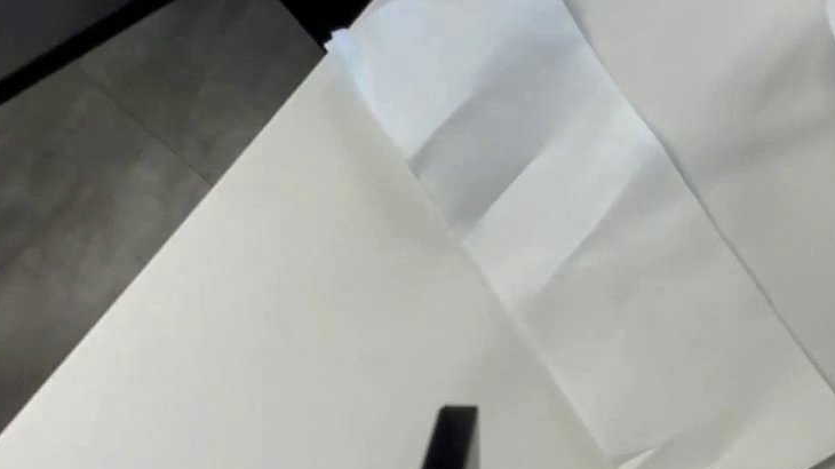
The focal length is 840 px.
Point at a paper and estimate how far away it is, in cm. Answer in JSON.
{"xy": [712, 411], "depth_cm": 30.6}
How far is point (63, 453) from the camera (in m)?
0.322
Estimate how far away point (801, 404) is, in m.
0.305
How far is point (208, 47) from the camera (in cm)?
124.6
